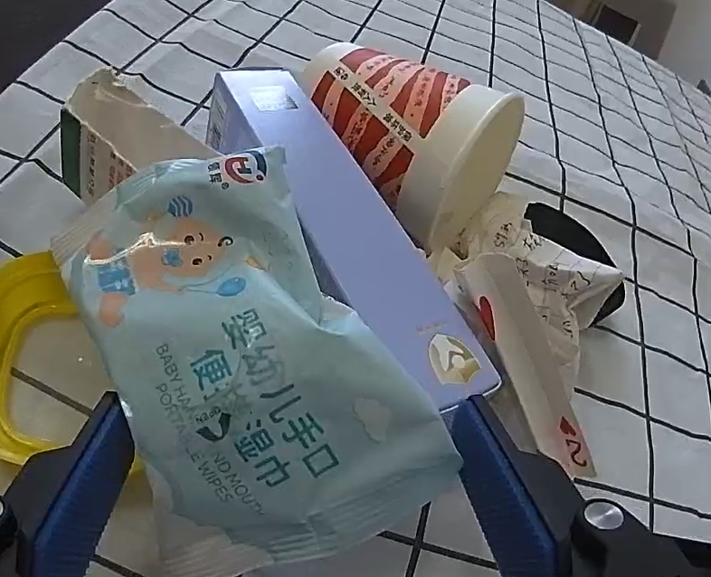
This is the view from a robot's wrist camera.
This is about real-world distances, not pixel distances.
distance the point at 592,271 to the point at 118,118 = 157mm.
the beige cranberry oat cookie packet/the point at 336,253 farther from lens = Beige cranberry oat cookie packet not visible.
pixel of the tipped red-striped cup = 421,125
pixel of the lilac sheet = Not in the image.
